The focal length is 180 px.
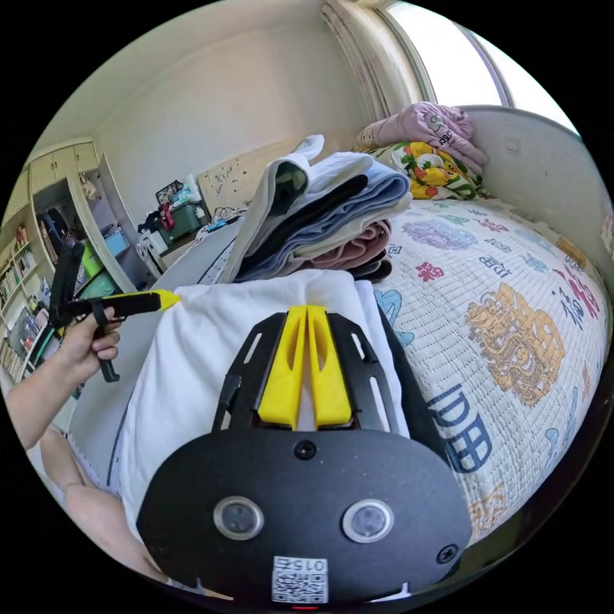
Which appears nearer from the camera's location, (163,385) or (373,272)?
(163,385)

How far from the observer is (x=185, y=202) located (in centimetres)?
163.5

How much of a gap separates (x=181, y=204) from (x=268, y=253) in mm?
2221

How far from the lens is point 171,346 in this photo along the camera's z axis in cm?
21.9

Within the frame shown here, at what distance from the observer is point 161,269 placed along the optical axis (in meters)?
1.862

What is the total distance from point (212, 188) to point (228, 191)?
0.230m

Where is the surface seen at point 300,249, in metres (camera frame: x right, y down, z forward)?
(-0.015, -0.122, 0.336)

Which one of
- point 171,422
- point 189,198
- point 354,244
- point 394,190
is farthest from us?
point 189,198

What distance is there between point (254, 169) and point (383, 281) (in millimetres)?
2408

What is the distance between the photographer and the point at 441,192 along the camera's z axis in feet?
2.616

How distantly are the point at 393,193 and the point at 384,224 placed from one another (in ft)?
0.183

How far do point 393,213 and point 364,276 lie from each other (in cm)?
14.9

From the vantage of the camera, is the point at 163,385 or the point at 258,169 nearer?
the point at 163,385

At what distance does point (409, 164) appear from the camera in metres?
0.780

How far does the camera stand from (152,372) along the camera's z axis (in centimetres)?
19.0

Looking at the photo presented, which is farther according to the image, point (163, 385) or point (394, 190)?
point (394, 190)

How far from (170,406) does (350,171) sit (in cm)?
43.1

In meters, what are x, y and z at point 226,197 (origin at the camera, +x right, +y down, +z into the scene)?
(-1.063, -1.483, 1.928)

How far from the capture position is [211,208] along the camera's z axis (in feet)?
6.406

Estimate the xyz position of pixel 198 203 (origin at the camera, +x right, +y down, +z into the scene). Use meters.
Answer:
(-1.412, -1.412, 1.831)

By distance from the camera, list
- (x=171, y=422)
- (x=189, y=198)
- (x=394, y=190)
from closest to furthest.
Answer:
(x=171, y=422), (x=394, y=190), (x=189, y=198)

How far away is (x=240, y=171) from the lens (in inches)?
70.66

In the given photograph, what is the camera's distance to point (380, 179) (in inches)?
8.90
